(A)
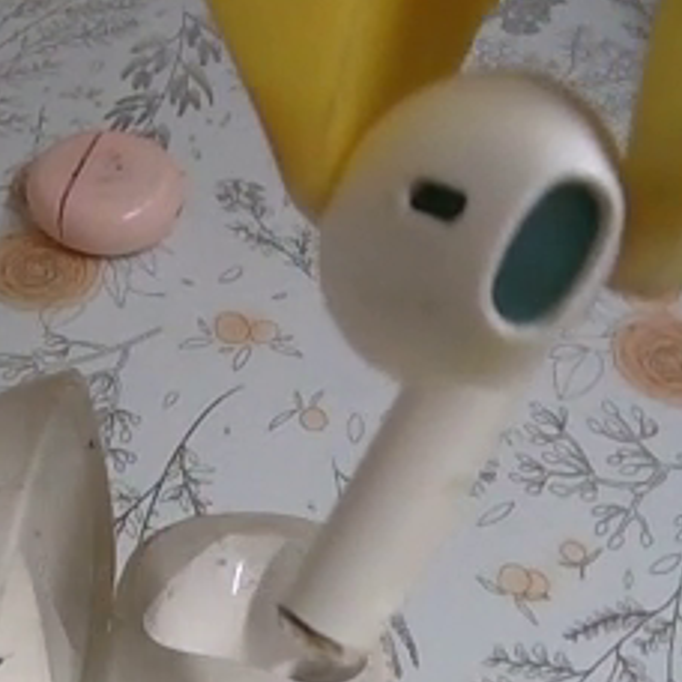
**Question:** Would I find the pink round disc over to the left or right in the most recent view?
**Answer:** Left

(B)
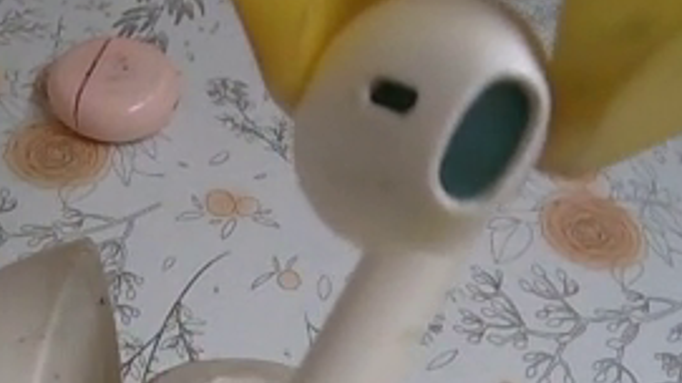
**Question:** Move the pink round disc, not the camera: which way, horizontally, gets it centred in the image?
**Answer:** Right

